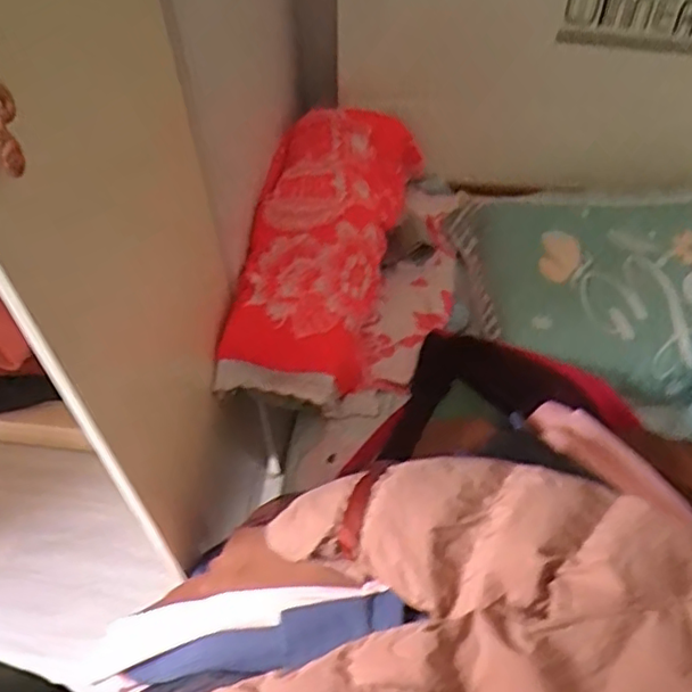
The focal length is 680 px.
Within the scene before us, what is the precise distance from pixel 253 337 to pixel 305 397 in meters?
0.11

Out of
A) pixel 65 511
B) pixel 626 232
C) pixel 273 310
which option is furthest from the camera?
pixel 65 511

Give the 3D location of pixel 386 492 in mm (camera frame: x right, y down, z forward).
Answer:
(42, 150, 699)

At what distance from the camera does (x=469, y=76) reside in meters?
1.26

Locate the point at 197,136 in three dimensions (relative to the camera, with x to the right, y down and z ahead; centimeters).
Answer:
(-19.4, -27.4, 88.6)

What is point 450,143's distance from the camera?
134.9cm

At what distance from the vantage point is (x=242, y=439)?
1350 mm

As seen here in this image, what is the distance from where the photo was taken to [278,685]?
60.6cm

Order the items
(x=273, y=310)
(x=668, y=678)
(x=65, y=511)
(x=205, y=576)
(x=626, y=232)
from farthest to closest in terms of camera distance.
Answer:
(x=65, y=511) → (x=626, y=232) → (x=273, y=310) → (x=205, y=576) → (x=668, y=678)

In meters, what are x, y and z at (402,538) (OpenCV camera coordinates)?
(0.055, 0.188, 0.664)

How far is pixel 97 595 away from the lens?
1.34 meters

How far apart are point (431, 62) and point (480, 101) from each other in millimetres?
119

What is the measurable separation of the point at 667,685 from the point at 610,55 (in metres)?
0.99

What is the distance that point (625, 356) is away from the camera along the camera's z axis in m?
1.03

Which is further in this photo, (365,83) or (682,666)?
(365,83)

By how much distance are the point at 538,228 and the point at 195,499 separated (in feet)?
2.82

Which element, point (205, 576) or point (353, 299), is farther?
point (353, 299)

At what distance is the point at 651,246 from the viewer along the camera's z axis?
43.48 inches

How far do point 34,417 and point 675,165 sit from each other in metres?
1.35

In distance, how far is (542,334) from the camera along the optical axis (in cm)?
105.8

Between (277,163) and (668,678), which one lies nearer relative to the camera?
(668,678)

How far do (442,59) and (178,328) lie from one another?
2.242 ft

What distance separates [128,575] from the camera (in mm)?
1353
